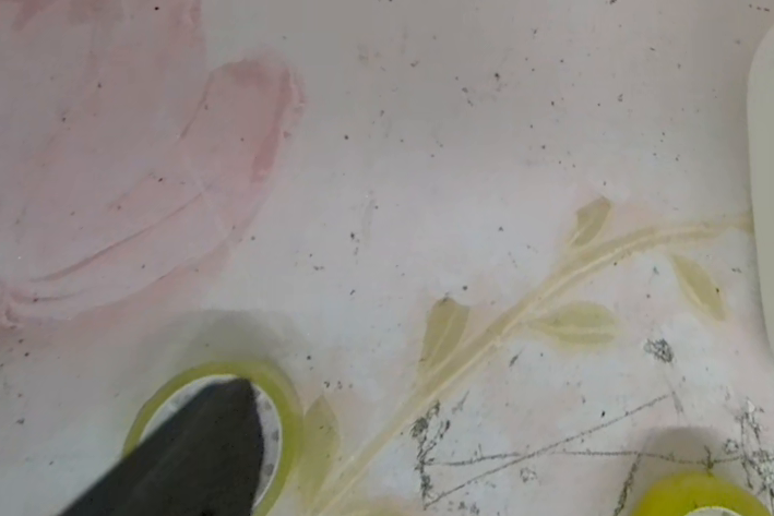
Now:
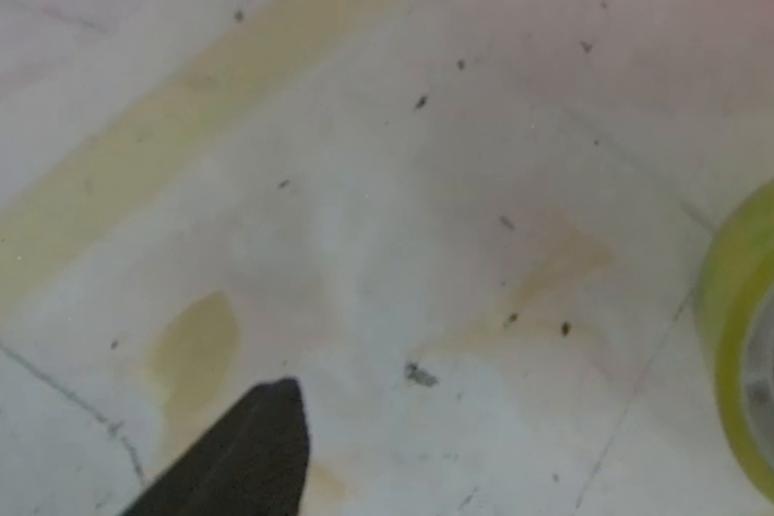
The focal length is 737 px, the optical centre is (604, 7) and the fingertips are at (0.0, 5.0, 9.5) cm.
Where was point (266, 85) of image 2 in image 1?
out of view
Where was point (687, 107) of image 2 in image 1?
[93, 408]
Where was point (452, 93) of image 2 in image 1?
out of view
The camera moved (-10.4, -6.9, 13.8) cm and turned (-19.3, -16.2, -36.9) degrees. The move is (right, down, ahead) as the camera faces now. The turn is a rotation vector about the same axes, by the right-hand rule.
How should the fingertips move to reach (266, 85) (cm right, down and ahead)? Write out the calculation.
Same point in image 1: out of view, so can't triangulate
Depth by eye ≈ 10.8 cm
Right of the camera = (x - centre x) * depth / focal length = (266 - 604) * 10.8 / 737 = -5.0 cm
Down from the camera = (y - centre y) * depth / focal length = (85 - 7) * 10.8 / 737 = 1.1 cm
Offset = (right, down, depth) - fingertips = (-5.0, 1.1, 10.8) - (0.0, 5.0, 9.5) = (-5.0, -3.9, 1.3) cm
Between the fingers? no
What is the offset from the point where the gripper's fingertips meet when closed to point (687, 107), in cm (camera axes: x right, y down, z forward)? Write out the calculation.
Same point in image 1: (93, 408)
Lens distortion: small
With the camera's turn undone = (93, 408) rotated by (19.3, 16.2, 36.9) degrees = (325, -140)
Shift in x = 325 - 687 = -362 px
Pixels from centre = 325 - 604 = -279 px
Depth = (focal length * move right - pixels from centre * move ahead) / shift = (737 * (-10.4) - (-279) * 13.8) / (-362) = (-7664.8 - (-3850.2)) / (-362) = -3814.6 / (-362) = 10.5 cm
Right of the camera = (x - centre x) * depth / focal length = (687 - 604) * 10.5 / 737 = 1.2 cm
Down from the camera = (y - centre y) * depth / focal length = (107 - 7) * 10.5 / 737 = 1.4 cm
Offset = (right, down, depth) - fingertips = (1.2, 1.4, 10.5) - (0.0, 5.0, 9.5) = (1.2, -3.6, 1.0) cm
Between the fingers? no
